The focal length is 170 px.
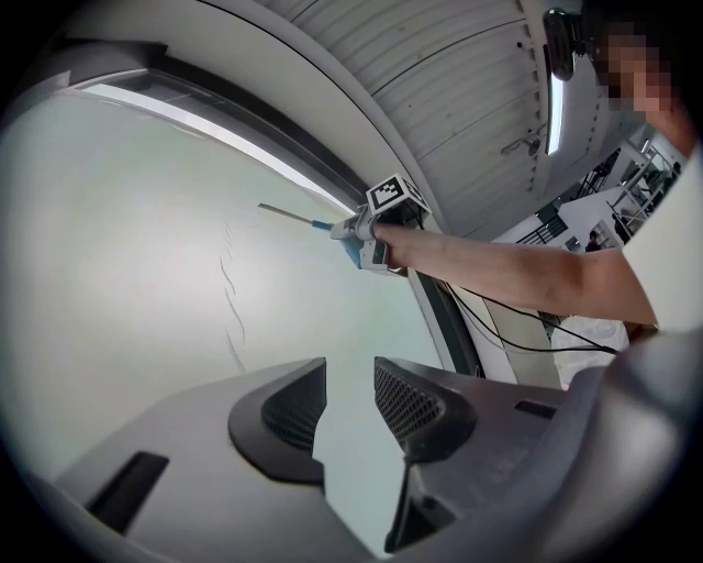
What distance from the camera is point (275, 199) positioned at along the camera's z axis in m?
0.364

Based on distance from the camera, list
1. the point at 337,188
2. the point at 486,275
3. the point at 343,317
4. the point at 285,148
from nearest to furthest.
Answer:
the point at 486,275, the point at 343,317, the point at 285,148, the point at 337,188

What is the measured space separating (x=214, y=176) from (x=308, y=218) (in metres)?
0.246

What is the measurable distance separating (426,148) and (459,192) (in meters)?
0.818

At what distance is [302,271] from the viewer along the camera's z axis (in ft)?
1.059

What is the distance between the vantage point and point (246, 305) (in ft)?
0.677

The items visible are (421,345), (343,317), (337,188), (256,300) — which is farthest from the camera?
(337,188)

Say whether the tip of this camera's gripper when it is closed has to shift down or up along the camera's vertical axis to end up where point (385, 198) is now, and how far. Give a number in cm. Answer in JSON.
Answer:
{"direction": "up", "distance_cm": 18.2}

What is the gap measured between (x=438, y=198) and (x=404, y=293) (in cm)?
161.4

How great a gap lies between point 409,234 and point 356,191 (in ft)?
3.354

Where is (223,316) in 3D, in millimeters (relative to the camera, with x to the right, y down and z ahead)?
(-156, 46, 176)

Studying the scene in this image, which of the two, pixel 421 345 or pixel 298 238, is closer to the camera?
pixel 298 238

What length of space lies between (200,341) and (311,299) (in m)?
0.190

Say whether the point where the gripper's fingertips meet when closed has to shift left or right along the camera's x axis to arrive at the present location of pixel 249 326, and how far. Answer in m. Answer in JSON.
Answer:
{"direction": "left", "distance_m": 0.138}

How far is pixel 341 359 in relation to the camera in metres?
0.282

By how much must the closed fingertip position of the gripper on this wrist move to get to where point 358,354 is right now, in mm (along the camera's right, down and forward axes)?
(12, 100, 210)

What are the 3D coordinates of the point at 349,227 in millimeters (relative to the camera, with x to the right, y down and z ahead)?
(2, -100, 309)

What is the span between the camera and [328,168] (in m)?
0.906

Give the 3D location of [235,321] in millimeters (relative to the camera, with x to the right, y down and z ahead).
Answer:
(-144, 54, 185)

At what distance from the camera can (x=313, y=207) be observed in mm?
486

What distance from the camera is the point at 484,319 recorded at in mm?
1275

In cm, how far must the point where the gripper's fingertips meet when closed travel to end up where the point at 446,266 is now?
17.2

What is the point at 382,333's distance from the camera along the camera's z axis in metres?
0.429

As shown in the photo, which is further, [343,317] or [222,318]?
[343,317]

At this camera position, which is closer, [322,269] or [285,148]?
[322,269]

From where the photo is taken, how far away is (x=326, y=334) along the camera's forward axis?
288mm

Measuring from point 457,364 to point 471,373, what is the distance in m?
0.106
